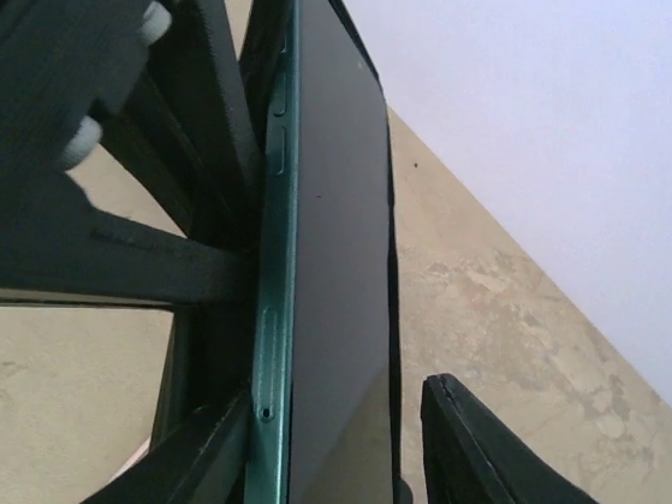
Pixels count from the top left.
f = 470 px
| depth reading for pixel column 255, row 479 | 6.2 cm. |
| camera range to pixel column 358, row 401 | 11.6 cm. |
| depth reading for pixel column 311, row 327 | 9.2 cm. |
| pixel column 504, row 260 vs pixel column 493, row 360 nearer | Pixel column 493, row 360. |
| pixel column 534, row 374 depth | 43.0 cm. |
